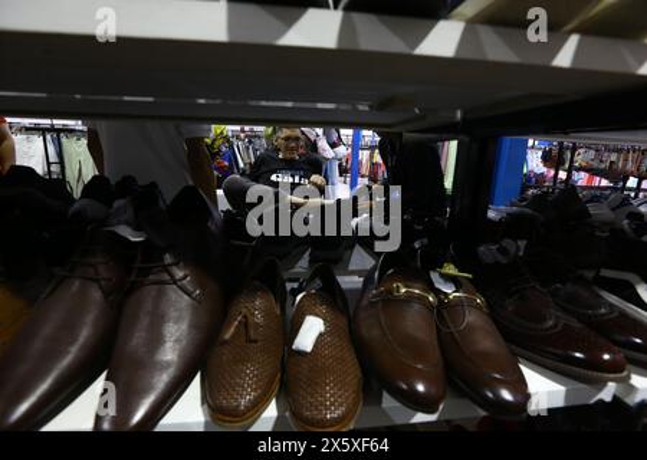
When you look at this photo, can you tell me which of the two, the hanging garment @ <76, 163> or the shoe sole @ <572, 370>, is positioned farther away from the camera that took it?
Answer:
the hanging garment
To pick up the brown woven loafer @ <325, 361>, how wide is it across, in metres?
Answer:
0.090 metres
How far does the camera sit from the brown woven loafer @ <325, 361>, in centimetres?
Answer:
55.0 centimetres
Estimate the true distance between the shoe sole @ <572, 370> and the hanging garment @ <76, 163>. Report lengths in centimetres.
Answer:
366.6 centimetres
